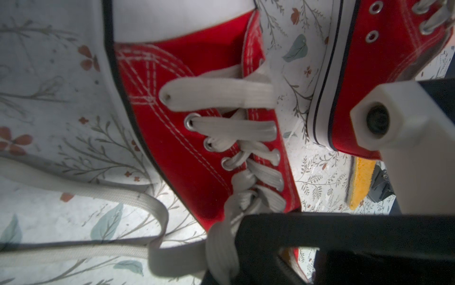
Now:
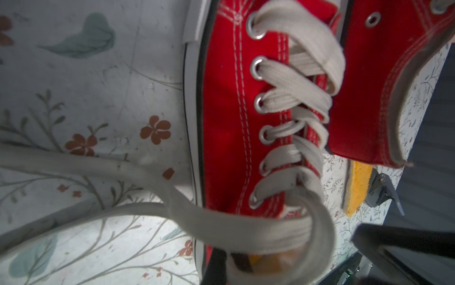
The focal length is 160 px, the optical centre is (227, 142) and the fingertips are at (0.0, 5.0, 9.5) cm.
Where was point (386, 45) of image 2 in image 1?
[383, 58]
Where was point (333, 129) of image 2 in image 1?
[336, 129]
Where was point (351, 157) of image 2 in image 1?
[352, 152]
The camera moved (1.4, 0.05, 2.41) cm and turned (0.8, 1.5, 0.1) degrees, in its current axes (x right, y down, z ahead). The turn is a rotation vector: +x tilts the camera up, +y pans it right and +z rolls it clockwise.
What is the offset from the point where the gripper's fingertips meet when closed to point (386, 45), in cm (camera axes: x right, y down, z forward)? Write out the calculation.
Same point in image 1: (383, 58)
Lens distortion: small
With the camera's turn undone = (383, 58) rotated by (-0.8, -1.5, -0.1) degrees = (374, 63)
Disparity in y = 63 − 45 = 18 px
Pixels from centre = 63 − 142 = -79 px
Depth = (focal length × move down − pixels from centre × move ahead) / disparity = (160 × 0.05 − (-79) × 2.41) / 18 = (8 − (-190.39)) / 18 = 198.39 / 18 = 11.0 cm
Right of the camera ≈ 11.0 cm
Down from the camera ≈ -6.3 cm
Offset = (right, down, depth) − fingertips = (11.0, -6.3, 11.0) − (0.0, 5.0, 9.5) = (11.0, -11.3, 1.5) cm
Would closing now pinch that exact spot? no
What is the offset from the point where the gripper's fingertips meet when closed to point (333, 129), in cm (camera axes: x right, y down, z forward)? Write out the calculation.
Same point in image 1: (336, 129)
Lens distortion: small
With the camera's turn undone = (336, 129) rotated by (-0.8, -1.5, -0.1) degrees = (330, 131)
Disparity in x = 330 − 333 = -3 px, too small to triangulate
Depth by eye ≈ 13.6 cm
Right of the camera = (x − centre x) × depth / focal length = (333 − 227) × 13.6 / 160 = 9.0 cm
Down from the camera = (y − centre y) × depth / focal length = (129 − 142) × 13.6 / 160 = -1.1 cm
Offset = (right, down, depth) − fingertips = (9.0, -1.1, 13.6) − (0.0, 5.0, 9.5) = (9.0, -6.1, 4.1) cm
Would closing now pinch that exact spot? no
